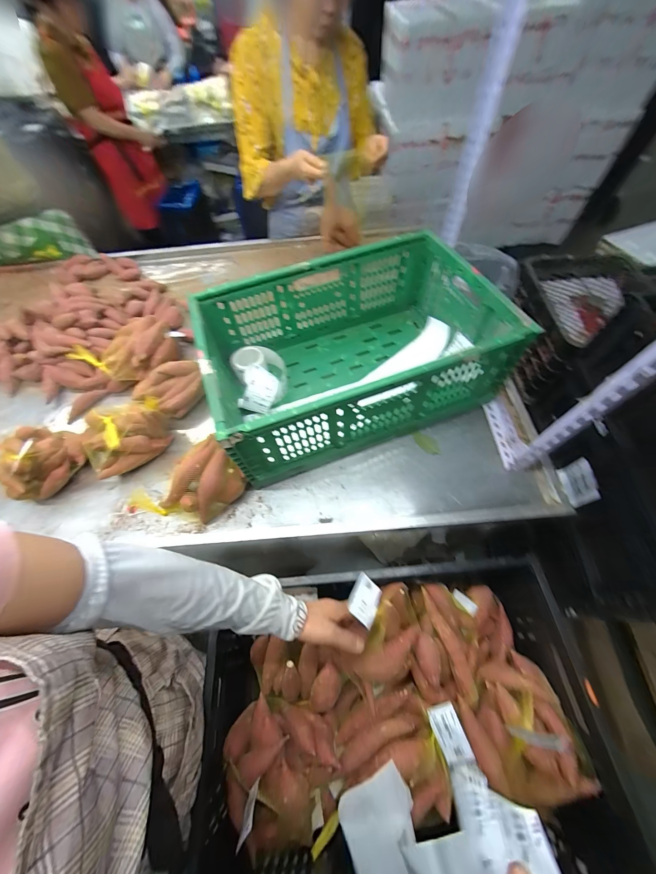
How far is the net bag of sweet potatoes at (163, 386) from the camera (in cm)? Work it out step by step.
Edge pixels: (131, 394), (204, 394)
Actual size ≈ 17.9 cm
Size in pixels = 204 - 131 = 73 px
Focal length ≈ 300 px
Depth = focal length * actual size / size in pixels = 300 * 17.9 / 73 = 73.6 cm
